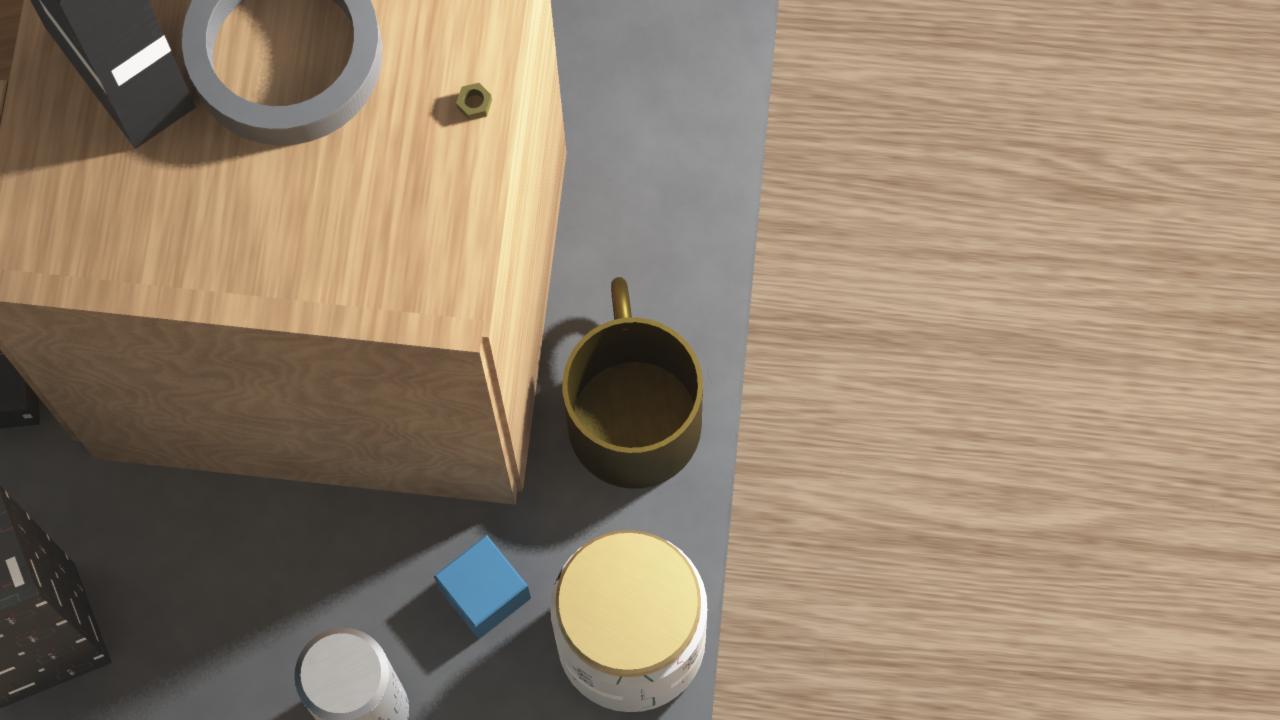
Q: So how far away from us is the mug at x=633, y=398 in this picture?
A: 1.78 meters
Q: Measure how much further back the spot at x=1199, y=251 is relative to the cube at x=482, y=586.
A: 0.90 meters
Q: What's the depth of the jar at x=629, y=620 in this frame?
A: 1.62 meters
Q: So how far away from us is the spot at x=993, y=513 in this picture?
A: 2.54 meters
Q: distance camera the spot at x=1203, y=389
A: 2.57 meters
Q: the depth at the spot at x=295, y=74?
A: 1.49 meters
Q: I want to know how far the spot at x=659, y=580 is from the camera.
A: 1.63 meters
